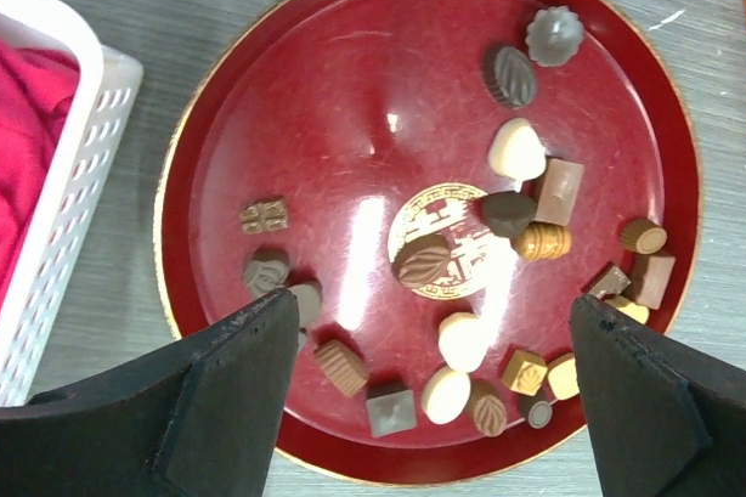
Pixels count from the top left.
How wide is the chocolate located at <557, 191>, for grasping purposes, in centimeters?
2.5

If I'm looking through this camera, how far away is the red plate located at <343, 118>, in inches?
10.8

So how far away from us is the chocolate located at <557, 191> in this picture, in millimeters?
295

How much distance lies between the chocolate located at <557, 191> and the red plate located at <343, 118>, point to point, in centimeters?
12.4

